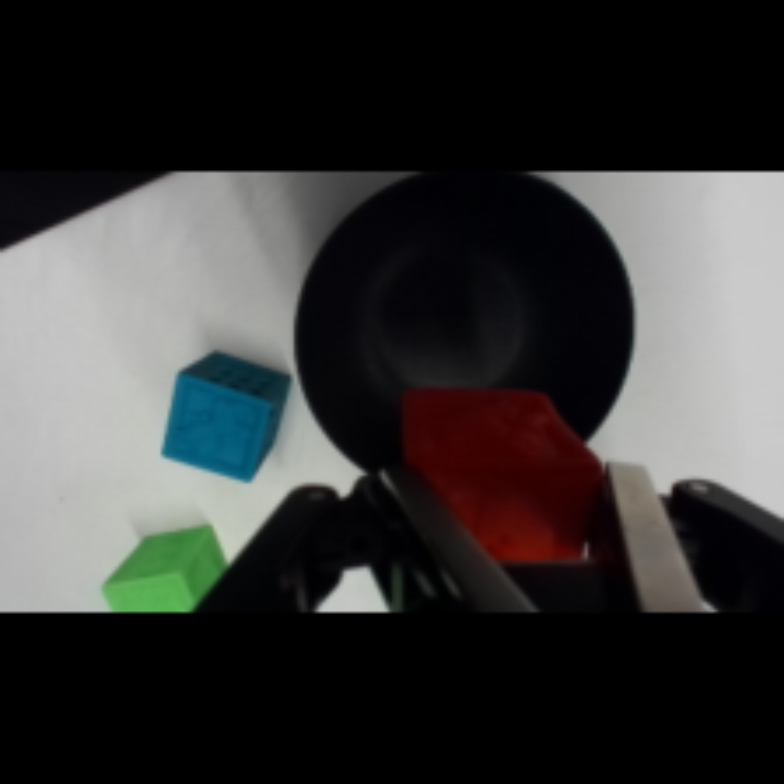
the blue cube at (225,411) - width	6 centimeters
